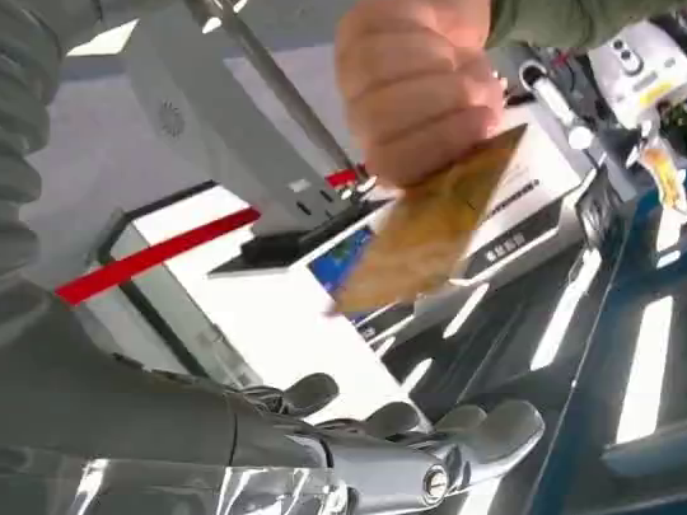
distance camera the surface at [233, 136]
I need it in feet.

about 4.9 ft

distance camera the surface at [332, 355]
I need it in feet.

about 12.7 ft

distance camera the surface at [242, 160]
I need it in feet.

about 4.8 ft

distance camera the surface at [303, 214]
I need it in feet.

about 4.8 ft

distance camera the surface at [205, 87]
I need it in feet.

about 5.0 ft

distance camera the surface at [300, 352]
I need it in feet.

about 12.2 ft

